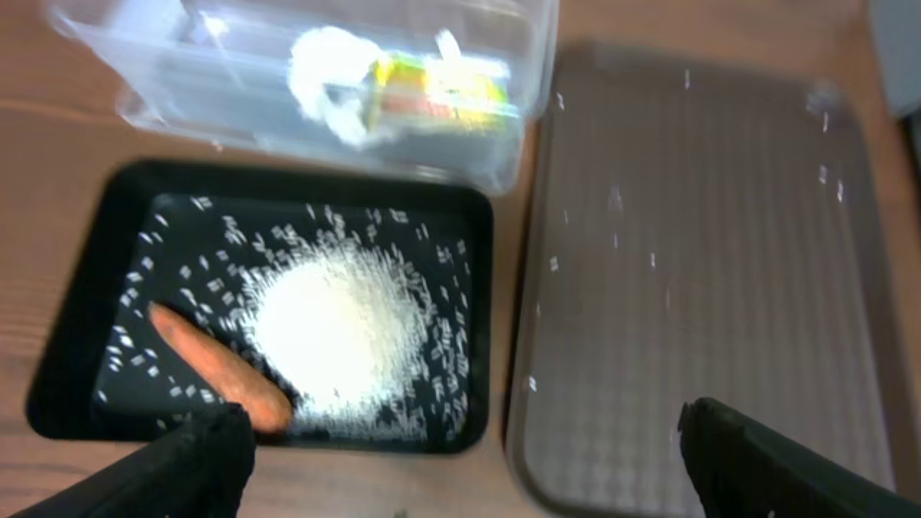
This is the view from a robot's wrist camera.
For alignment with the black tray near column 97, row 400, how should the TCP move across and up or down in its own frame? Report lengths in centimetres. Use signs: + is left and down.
[+24.3, +14.7]
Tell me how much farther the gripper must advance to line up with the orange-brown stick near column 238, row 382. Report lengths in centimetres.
16.0
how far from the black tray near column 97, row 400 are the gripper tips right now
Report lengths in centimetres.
32.7
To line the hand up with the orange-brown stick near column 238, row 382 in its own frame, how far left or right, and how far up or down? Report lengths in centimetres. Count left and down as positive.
[+14.3, +12.8]
